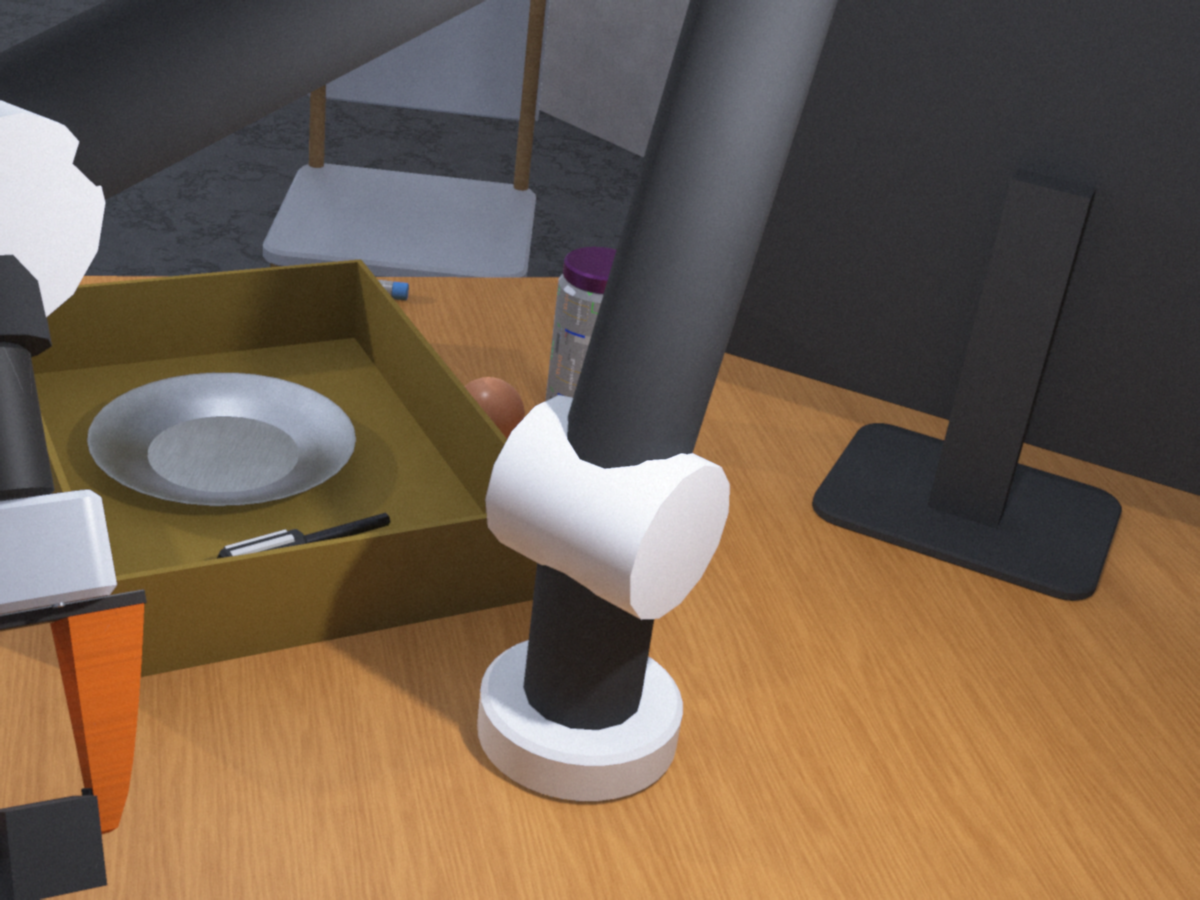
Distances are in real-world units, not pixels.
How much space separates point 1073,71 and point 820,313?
0.263m

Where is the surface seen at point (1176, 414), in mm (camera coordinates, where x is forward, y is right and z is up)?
(1162, 416, 26)

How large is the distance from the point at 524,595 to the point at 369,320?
0.362 m

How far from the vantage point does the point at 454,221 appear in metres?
2.829

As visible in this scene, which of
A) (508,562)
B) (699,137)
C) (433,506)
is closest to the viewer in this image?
(699,137)

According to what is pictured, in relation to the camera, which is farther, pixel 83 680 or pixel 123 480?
pixel 123 480

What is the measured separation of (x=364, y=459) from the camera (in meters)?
1.228

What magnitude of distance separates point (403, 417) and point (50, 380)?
28.0cm

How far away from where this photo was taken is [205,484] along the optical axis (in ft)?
3.827

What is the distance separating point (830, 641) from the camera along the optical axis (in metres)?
1.099

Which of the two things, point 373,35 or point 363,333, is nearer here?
point 373,35

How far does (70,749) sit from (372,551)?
0.703 feet

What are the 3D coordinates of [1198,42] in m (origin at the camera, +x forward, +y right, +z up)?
(1.051, 0.390, 0.266)

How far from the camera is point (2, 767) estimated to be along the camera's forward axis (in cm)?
90.7

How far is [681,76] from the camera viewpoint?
81.5 cm

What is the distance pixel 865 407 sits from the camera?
1401mm

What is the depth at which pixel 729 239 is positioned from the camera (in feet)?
2.708

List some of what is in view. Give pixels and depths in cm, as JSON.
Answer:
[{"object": "plate", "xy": [221, 439], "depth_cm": 122.2}]
